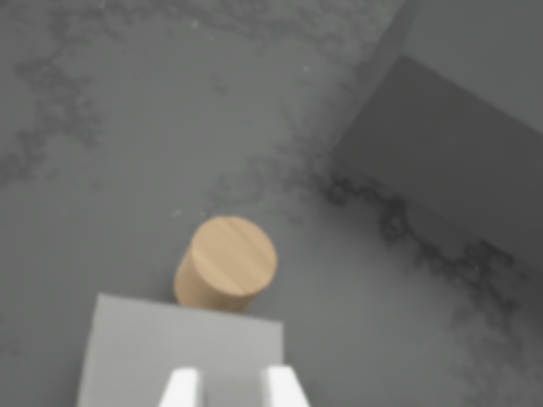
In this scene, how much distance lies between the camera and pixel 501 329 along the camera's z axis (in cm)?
25.2

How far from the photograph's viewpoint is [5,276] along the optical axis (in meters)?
0.19

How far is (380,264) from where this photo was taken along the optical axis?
24.7 centimetres

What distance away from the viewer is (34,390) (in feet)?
0.56

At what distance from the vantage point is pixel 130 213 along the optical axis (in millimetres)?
218

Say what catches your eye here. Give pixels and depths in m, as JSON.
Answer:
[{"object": "cylinder", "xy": [224, 267], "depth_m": 0.187}, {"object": "cube", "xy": [135, 394], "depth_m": 0.131}]

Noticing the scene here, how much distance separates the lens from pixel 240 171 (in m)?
0.25
